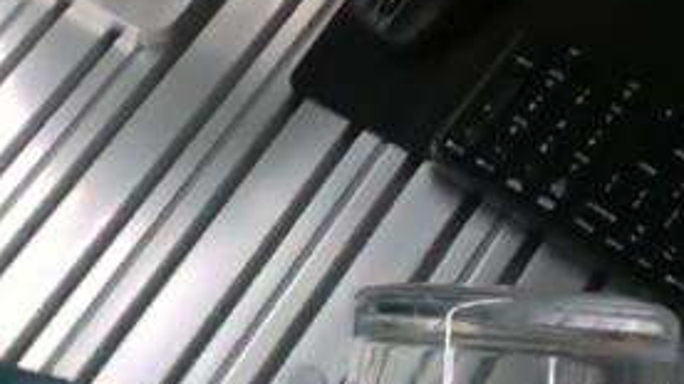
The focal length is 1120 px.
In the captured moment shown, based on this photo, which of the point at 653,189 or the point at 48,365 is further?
the point at 653,189

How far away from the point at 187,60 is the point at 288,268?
0.493ft

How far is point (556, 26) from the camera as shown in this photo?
0.694 m

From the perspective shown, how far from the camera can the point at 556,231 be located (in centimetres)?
62.7

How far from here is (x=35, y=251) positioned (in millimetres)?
613

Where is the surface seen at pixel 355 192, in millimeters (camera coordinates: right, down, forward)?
(8, 0, 647)

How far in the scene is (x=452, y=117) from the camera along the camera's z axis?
0.645m

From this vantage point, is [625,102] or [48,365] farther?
[625,102]

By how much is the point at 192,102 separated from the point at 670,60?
27.8 centimetres

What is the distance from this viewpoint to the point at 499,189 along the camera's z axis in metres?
0.630

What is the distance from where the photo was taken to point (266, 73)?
2.230 ft

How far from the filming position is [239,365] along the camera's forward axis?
59.3 centimetres

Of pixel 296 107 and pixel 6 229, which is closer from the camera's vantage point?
pixel 6 229

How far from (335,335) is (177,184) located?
0.419ft

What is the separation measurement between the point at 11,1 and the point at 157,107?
123 millimetres

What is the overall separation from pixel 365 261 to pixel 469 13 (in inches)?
6.70

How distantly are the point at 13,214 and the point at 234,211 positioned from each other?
12.7 centimetres

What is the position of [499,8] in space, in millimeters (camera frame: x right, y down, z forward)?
(93, -109, 699)

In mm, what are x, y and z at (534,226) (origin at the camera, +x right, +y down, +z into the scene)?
(104, 19, 633)

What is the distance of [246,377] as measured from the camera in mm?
591

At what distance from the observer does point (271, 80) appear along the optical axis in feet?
2.225
